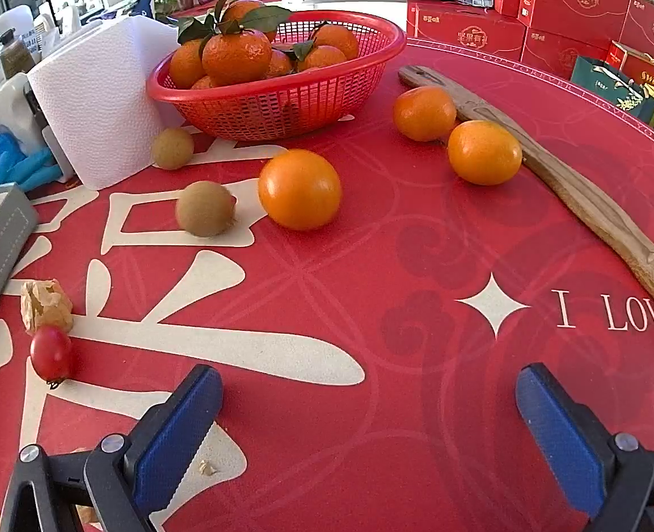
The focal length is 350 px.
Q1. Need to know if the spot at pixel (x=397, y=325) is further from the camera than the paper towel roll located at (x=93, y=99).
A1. Nope.

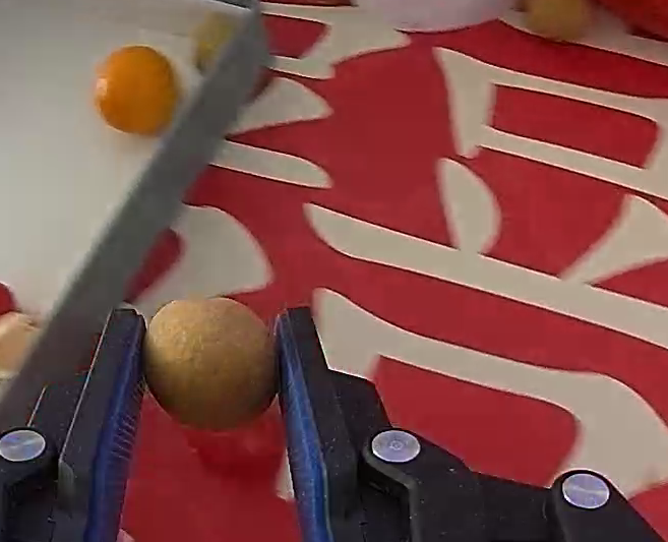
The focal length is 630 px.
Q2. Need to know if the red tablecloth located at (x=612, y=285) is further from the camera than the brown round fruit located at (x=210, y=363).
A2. Yep.

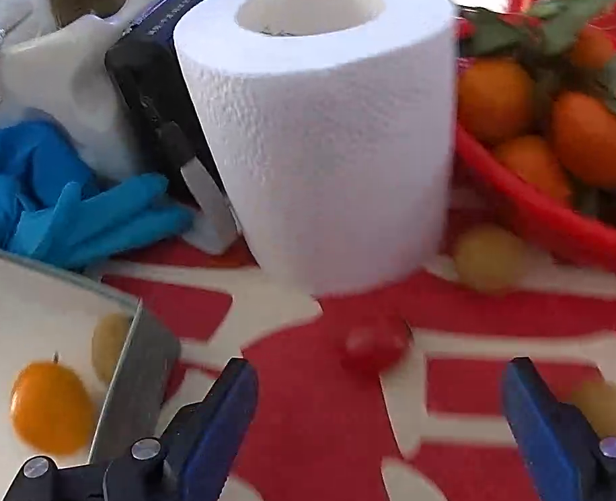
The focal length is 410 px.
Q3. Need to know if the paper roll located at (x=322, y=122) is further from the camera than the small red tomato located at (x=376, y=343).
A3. Nope.

